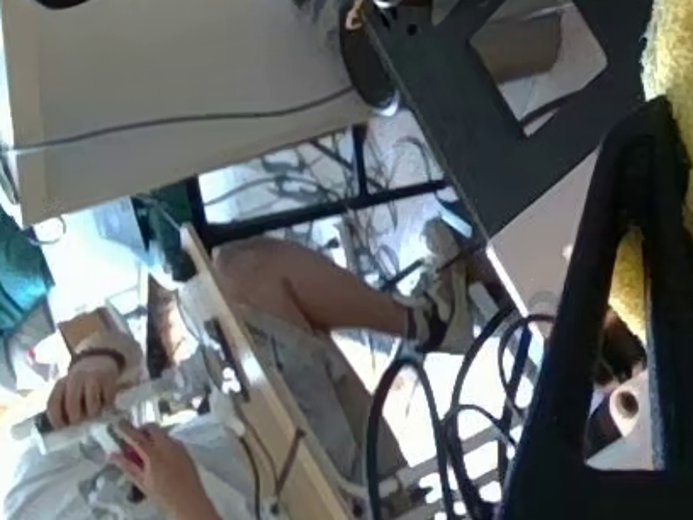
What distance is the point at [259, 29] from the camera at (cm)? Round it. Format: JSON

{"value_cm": 185}

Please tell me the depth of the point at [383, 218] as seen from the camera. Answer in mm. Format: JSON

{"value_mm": 2631}

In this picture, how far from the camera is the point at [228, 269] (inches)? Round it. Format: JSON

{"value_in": 86}

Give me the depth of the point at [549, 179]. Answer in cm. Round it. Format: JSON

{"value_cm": 45}

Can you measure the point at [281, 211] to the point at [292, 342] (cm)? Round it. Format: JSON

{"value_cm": 35}

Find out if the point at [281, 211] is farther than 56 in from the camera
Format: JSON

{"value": true}

